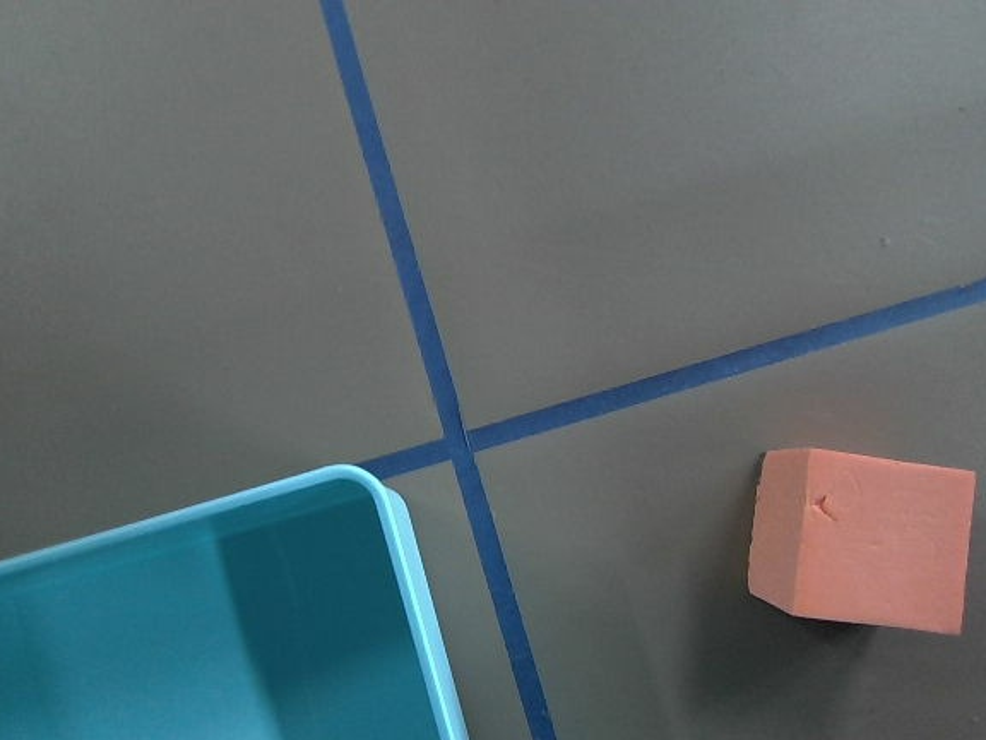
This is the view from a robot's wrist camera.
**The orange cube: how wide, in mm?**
82 mm

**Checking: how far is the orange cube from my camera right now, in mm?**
288 mm

